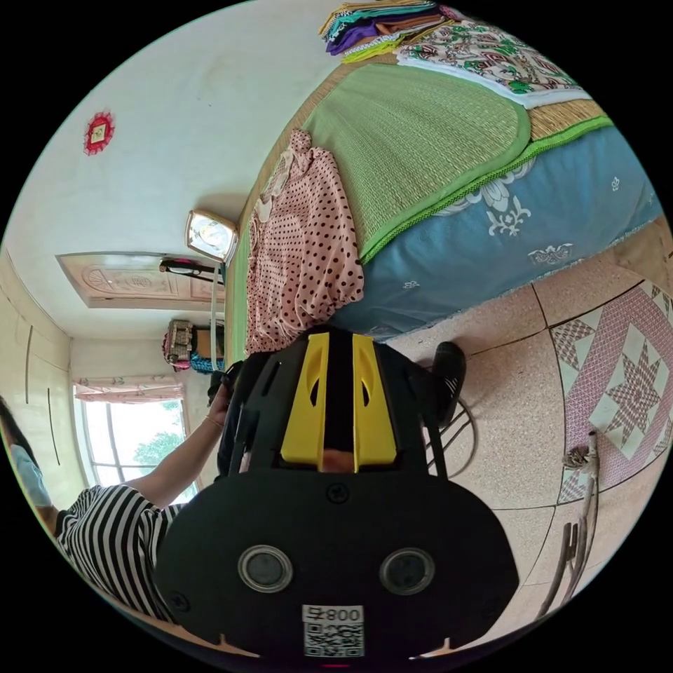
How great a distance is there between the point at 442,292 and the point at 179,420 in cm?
436.0

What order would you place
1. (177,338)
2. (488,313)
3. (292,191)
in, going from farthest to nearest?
(177,338) → (488,313) → (292,191)

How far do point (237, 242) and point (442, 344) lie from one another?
1.485 meters

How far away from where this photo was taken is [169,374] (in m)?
2.774

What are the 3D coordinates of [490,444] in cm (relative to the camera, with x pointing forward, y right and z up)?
(59.4, 61.7, -42.3)

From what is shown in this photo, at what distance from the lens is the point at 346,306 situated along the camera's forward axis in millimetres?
372

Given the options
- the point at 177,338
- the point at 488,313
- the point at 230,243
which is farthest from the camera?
the point at 177,338

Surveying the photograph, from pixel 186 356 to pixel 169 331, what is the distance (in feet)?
1.607

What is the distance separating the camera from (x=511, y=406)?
551 millimetres

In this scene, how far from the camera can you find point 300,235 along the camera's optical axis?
44.1cm

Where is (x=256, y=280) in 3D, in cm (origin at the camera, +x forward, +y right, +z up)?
(75.5, -34.5, 25.5)

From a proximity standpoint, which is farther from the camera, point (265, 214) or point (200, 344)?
point (200, 344)

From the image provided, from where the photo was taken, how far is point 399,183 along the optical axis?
20.9 centimetres

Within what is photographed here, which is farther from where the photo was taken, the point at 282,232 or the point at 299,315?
the point at 282,232

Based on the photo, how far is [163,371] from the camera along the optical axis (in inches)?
107.44

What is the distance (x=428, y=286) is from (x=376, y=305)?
107 mm

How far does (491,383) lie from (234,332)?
1350 mm

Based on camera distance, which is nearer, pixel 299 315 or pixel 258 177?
pixel 299 315

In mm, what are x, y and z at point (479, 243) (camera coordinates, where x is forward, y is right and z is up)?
(206, 188, 131)

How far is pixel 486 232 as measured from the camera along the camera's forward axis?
18.8cm

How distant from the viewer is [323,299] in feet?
1.099

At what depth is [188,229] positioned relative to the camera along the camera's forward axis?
1.106m

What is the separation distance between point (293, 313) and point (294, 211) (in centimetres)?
31.9
